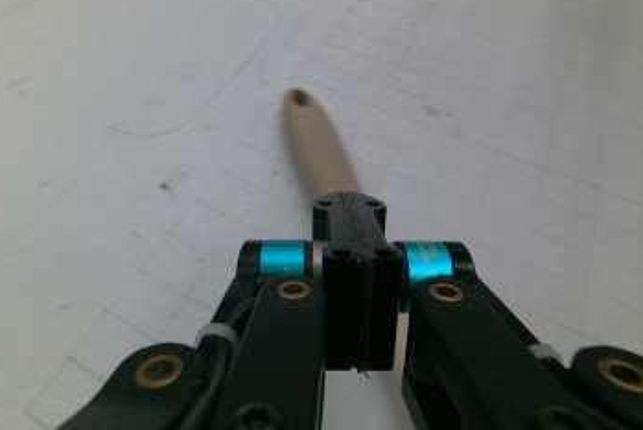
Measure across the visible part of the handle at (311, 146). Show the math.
Real size ≈ 2.5 cm
Opposite edges: (292, 155), (338, 135)
Size in the image = √((338 - 292)² + (155 - 135)²) = 50 px
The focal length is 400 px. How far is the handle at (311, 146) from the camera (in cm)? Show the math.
Distance from the camera = focal length · real size / size in the image = 400 · 2.5 / 50 = 20.0 cm
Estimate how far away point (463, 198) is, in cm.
19.0
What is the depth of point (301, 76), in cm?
23.4
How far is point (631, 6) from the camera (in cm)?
29.3
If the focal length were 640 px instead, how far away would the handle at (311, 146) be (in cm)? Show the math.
Distance from the camera = focal length · real size / size in the image = 640 · 2.5 / 50 = 32.0 cm
